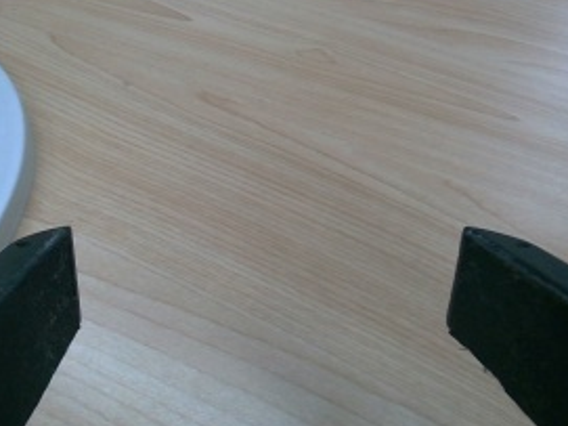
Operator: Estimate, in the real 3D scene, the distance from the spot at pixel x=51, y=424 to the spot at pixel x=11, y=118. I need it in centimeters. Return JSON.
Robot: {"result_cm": 12.3}
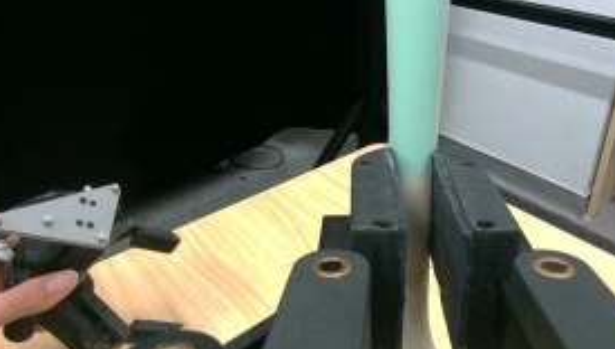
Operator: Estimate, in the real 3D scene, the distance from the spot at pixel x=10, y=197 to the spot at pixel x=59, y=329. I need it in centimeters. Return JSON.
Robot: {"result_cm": 115.6}
